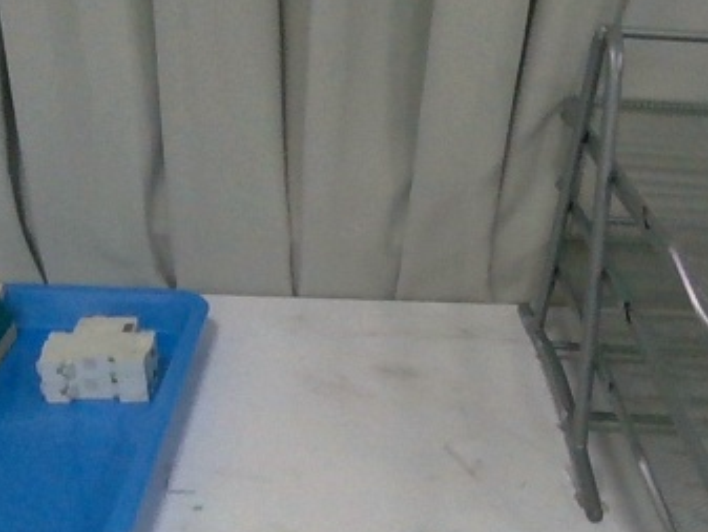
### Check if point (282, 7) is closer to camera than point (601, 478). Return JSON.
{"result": false}

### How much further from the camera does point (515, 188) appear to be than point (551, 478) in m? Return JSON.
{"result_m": 0.151}

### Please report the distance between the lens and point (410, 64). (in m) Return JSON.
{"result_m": 0.643}

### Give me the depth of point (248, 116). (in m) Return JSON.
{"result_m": 0.660}

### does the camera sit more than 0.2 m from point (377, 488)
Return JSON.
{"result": true}

